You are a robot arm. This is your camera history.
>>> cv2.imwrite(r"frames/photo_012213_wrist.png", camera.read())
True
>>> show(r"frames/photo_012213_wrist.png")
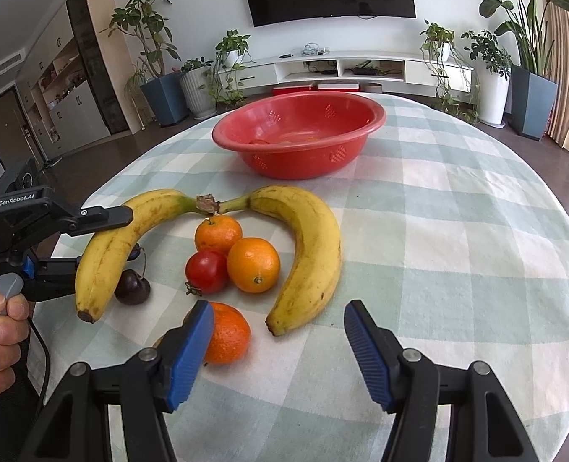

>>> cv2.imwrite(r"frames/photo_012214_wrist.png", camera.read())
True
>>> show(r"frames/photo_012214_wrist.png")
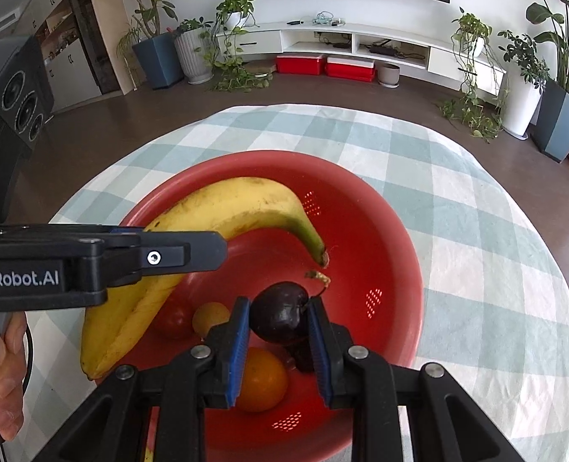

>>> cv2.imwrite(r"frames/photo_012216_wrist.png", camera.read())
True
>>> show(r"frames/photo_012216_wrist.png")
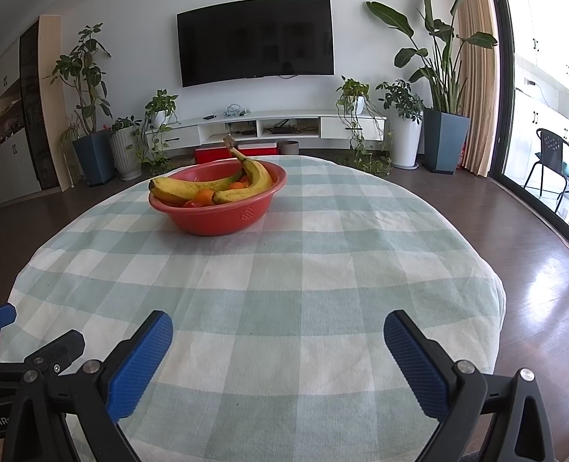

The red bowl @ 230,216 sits 0.29 m from the camera.
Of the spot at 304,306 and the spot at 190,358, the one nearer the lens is the spot at 190,358.
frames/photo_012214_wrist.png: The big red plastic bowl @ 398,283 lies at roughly 0.12 m from the camera.
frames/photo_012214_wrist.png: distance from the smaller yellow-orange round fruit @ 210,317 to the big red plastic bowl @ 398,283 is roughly 0.11 m
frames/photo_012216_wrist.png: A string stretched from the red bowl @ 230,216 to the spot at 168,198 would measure 0.09 m.
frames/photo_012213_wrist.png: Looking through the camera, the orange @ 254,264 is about 0.15 m away.
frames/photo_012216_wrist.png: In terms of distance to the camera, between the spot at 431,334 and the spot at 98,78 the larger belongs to the spot at 98,78.
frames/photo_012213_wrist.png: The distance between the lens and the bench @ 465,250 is 0.16 m.
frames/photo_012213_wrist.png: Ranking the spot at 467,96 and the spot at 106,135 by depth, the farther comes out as the spot at 106,135.
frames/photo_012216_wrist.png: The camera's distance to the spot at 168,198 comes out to 0.31 m.
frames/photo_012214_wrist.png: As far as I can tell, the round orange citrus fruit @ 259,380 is 0.11 m from the camera.
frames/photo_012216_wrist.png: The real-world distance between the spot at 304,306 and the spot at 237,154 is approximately 0.26 m.
